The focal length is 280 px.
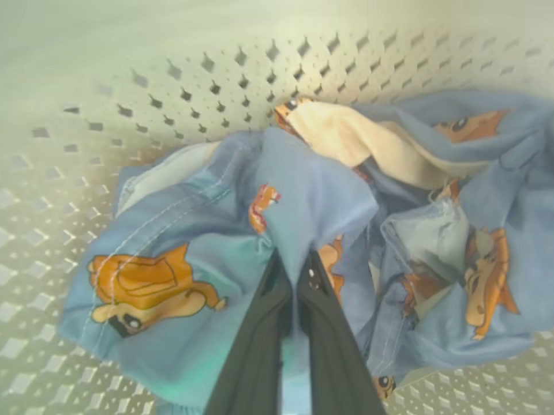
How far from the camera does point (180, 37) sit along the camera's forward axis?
9.6 centimetres

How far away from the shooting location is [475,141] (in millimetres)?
121

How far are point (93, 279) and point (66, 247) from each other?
0.017 meters

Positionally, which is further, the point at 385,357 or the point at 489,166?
the point at 385,357

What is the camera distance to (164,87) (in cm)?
11.6

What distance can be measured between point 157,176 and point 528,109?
7.00 inches

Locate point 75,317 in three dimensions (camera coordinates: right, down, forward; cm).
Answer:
(-8.2, 4.5, 12.3)

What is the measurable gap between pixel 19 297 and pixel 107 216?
46 mm

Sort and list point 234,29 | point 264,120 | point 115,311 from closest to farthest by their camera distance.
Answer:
point 234,29 → point 115,311 → point 264,120

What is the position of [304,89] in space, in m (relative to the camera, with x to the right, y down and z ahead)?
(0.014, -0.058, 0.137)

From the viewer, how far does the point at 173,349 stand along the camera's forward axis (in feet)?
0.384

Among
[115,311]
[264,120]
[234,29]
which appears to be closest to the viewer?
[234,29]

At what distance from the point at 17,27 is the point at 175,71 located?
0.151 feet

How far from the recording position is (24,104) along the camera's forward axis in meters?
0.092

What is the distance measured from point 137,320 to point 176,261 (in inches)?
1.10

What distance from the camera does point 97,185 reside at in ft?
0.437

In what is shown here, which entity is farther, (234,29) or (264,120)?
(264,120)

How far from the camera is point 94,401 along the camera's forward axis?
5.02 inches

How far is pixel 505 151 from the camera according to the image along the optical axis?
112mm

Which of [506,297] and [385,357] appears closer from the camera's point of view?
[506,297]

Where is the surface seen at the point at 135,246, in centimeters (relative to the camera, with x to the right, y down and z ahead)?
(-5.8, 1.6, 12.5)

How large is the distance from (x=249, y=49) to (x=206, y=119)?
46mm

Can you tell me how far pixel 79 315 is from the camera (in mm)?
124
